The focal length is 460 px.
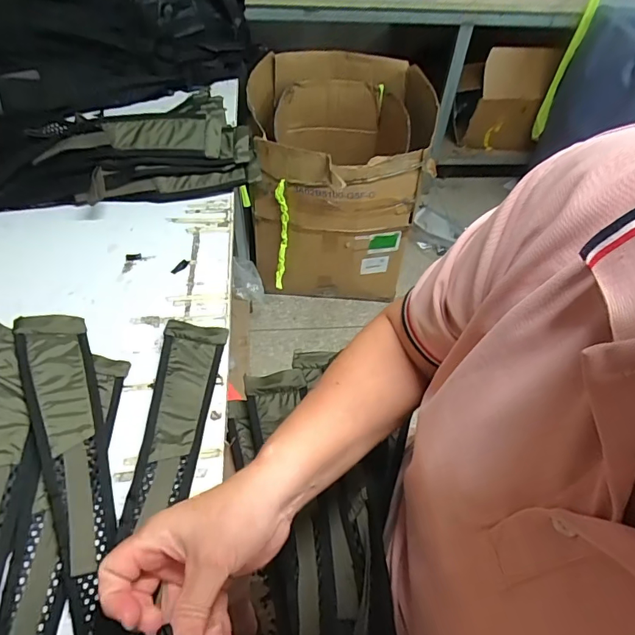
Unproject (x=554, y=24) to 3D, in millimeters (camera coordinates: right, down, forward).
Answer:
(816, -1007, 1582)

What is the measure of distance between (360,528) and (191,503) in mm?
209

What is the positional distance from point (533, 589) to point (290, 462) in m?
0.164

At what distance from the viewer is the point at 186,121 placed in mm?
735

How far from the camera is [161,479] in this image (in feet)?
1.525

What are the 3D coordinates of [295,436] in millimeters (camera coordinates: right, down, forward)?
(-16, 89, 345)

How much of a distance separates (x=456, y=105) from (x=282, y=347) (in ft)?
3.845

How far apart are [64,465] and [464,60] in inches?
67.59

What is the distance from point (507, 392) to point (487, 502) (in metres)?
0.065

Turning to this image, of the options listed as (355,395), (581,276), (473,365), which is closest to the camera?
(581,276)

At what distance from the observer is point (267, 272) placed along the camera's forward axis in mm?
1492

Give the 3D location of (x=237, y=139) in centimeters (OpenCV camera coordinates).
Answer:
(-13.4, -29.6, 76.6)

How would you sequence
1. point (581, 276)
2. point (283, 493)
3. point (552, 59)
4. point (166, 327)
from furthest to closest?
point (552, 59), point (166, 327), point (283, 493), point (581, 276)

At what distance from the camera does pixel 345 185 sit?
118.0 centimetres

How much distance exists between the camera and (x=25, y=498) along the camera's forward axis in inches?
17.35

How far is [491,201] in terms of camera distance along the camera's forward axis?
204.6cm

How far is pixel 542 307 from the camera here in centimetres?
24.9

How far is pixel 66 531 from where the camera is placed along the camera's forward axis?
0.428 meters

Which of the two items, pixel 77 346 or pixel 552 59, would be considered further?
pixel 552 59

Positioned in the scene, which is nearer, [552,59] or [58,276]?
[58,276]

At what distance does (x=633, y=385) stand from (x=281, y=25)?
1724 mm

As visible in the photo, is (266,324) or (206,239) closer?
(206,239)

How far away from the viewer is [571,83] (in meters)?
1.600
